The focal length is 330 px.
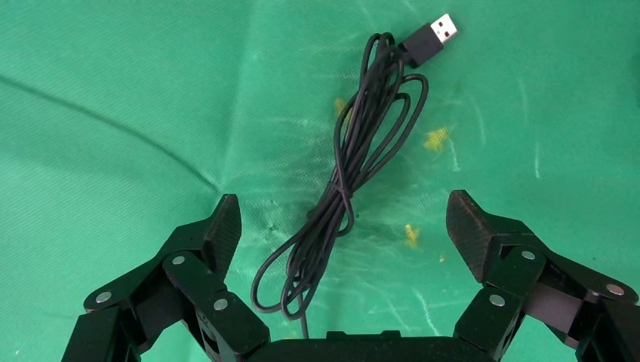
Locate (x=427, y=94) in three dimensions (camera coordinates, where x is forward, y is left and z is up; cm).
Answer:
(17.5, -5.6, 4.8)

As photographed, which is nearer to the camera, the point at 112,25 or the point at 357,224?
the point at 112,25

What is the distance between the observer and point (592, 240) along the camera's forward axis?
0.218 m

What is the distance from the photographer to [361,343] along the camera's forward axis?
0.223ft

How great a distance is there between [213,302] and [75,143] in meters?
0.114

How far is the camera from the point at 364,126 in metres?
0.160

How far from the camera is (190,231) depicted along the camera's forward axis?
0.116 m

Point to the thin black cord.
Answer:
[355, 173]

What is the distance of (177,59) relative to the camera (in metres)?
0.147

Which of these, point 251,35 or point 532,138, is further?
point 532,138

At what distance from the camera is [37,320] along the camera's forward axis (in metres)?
0.156

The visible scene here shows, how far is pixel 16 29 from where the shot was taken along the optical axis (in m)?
0.134

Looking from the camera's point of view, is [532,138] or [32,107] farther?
[532,138]

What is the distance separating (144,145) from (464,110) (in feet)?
0.541

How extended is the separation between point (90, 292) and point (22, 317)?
0.031 m

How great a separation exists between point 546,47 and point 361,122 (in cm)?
12.1

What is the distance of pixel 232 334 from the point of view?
0.238 ft

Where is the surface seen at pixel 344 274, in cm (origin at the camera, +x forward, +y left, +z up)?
(18.6, -1.3, -5.0)

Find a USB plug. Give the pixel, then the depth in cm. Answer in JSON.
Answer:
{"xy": [433, 38], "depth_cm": 16.3}
